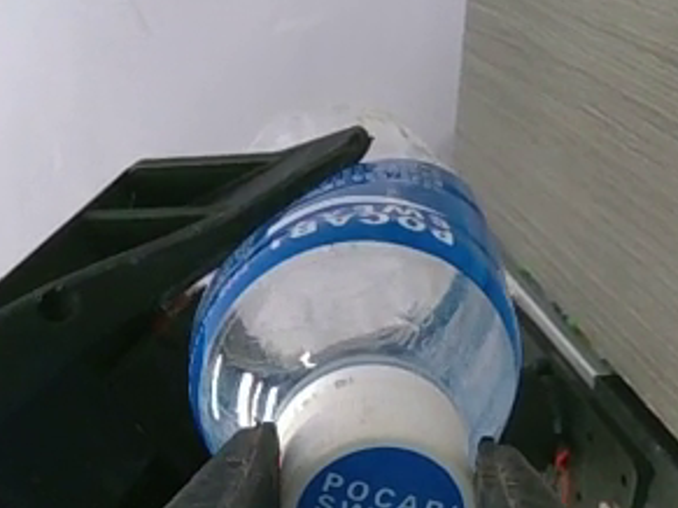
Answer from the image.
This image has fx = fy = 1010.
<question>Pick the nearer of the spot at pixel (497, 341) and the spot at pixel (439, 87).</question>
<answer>spot at pixel (497, 341)</answer>
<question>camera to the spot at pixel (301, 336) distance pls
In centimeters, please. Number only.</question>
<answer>17.5</answer>
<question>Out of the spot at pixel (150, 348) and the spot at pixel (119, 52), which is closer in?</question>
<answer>spot at pixel (150, 348)</answer>
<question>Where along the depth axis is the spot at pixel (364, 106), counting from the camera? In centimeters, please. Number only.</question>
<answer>78.7</answer>
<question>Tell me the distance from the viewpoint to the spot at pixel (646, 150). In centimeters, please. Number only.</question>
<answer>47.5</answer>
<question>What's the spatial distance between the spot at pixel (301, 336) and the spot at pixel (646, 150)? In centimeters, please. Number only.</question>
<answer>34.3</answer>
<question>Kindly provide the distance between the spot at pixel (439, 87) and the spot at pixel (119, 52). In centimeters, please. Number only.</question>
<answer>23.9</answer>
